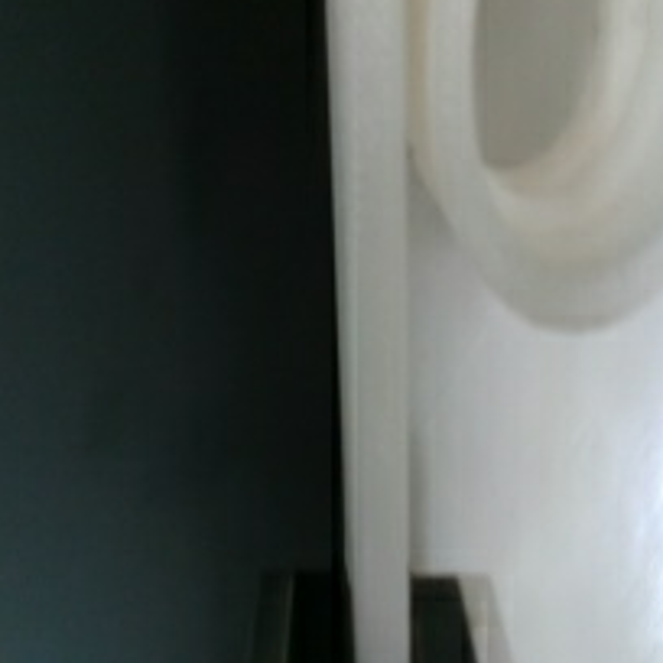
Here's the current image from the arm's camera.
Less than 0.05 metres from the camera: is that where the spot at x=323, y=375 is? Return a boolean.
false

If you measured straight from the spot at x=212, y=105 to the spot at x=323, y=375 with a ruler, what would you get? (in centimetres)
About 3.3 centimetres.

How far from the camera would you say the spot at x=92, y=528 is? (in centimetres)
It's roughly 10.0 centimetres from the lens.

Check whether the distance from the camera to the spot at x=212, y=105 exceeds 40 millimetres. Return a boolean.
true

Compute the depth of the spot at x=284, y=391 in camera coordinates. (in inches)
I'd estimate 3.8 inches.

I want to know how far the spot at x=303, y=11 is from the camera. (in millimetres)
Somewhere near 86 millimetres.

